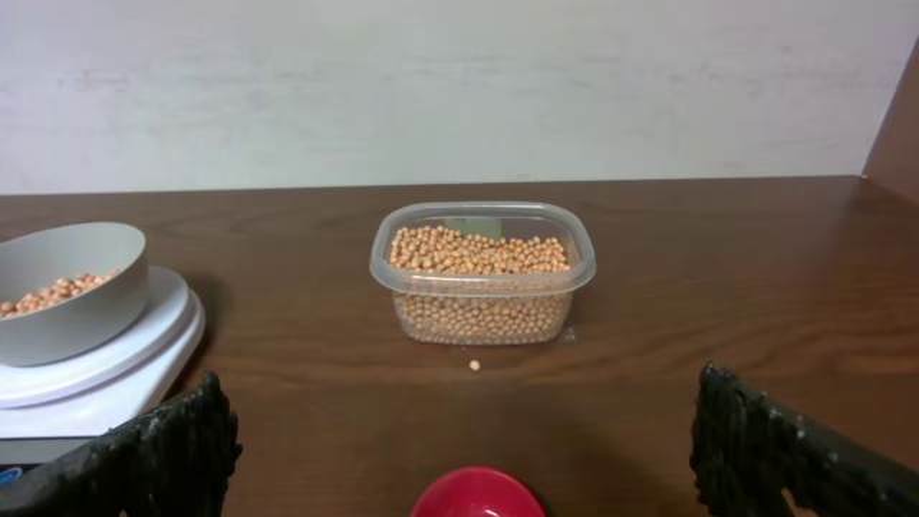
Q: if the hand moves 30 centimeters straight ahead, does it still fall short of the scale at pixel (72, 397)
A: no
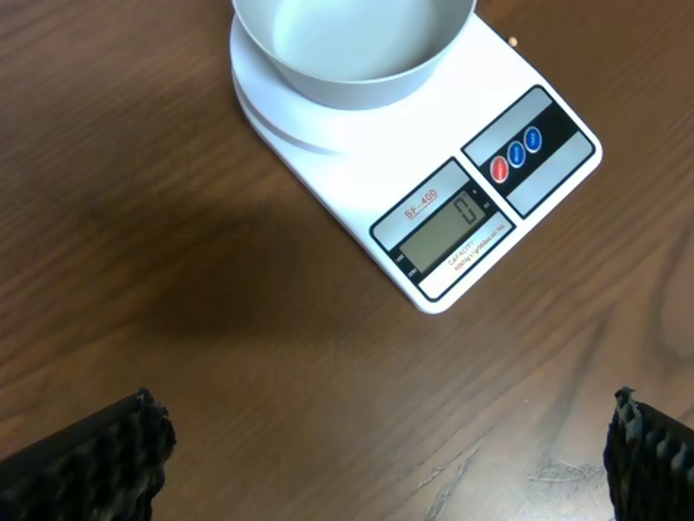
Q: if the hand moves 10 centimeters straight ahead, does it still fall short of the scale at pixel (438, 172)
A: yes
